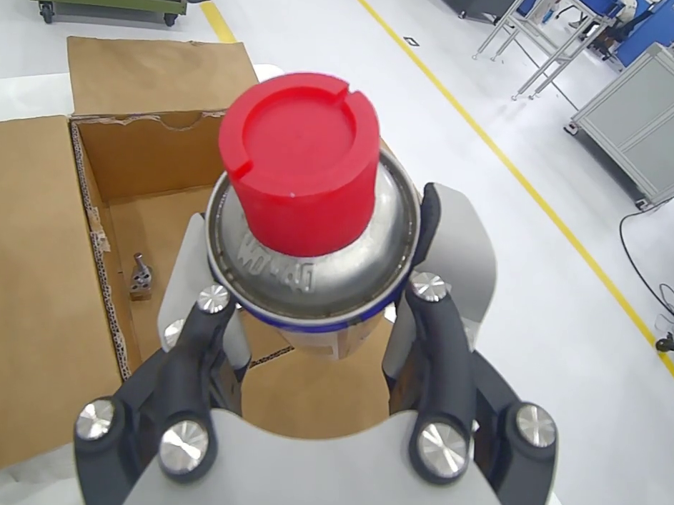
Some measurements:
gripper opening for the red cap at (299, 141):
3.3 cm.
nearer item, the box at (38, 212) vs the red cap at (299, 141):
The red cap.
